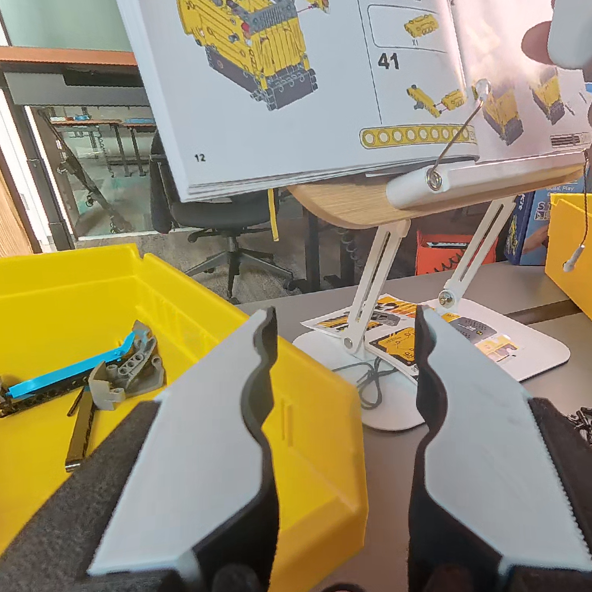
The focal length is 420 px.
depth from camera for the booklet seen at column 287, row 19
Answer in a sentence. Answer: The estimated depth of the booklet seen at column 287, row 19 from the camera is 0.204 meters.
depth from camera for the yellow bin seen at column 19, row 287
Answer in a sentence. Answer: The estimated depth of the yellow bin seen at column 19, row 287 from the camera is 0.336 meters.
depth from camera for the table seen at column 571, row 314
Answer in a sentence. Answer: The estimated depth of the table seen at column 571, row 314 from the camera is 0.427 meters.
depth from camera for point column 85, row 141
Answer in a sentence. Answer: The estimated depth of point column 85, row 141 from the camera is 4.557 meters.
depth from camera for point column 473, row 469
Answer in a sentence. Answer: The estimated depth of point column 473, row 469 from the camera is 0.069 meters.
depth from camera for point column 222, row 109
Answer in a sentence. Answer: The estimated depth of point column 222, row 109 from the camera is 0.192 meters.
